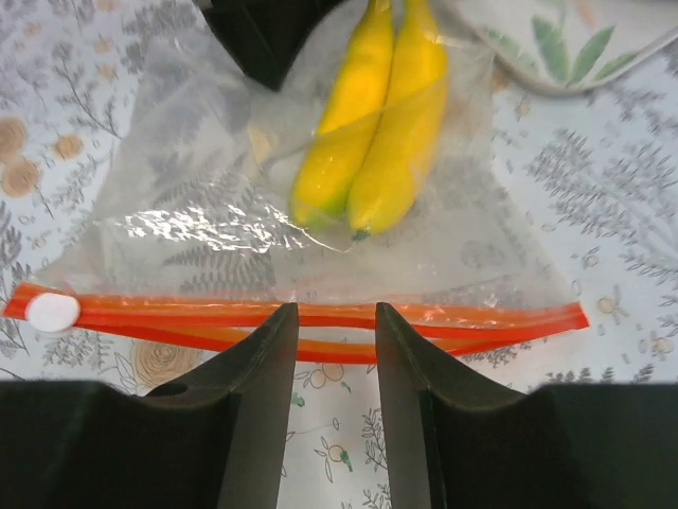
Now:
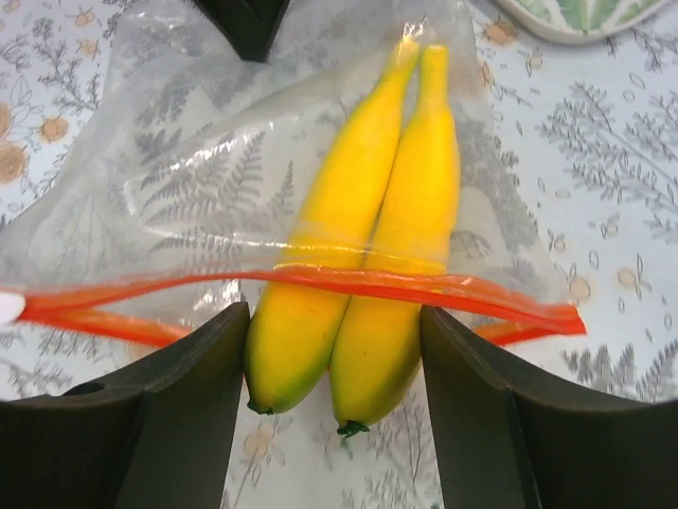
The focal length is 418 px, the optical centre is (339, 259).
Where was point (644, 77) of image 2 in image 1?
[618, 127]
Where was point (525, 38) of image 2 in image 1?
[515, 88]
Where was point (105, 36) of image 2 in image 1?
[123, 63]
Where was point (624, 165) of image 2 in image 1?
[602, 205]
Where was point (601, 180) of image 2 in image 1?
[582, 217]
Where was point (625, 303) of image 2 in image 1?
[604, 328]
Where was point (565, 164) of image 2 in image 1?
[550, 201]
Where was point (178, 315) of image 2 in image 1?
hidden
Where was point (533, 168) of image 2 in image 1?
[522, 203]
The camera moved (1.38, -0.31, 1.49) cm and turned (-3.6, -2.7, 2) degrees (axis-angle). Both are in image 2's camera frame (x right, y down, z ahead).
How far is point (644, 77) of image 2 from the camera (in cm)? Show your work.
Match in image 1: (618, 127)
Lens distortion: small
Corrected for the turn = (618, 127) rotated by (3.6, 2.7, -2) degrees = (649, 82)
Disparity in x = 649 - 644 = 5 px, too small to triangulate
Depth by eye ≈ 23.7 cm
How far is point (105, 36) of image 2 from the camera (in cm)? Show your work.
Match in image 1: (123, 63)
Lens distortion: small
Corrected for the turn = (123, 63) rotated by (3.6, 2.7, -2) degrees = (134, 43)
Disparity in x = 134 - 105 = 29 px
Pixels from centre = 134 - 339 = -205 px
Depth = (focal length * move right - pixels from centre * move ahead) / disparity = (418 * 1.38 - (-205) * 1.49) / 29 = (576.84 - (-305.45)) / 29 = 882.29 / 29 = 30.4 cm
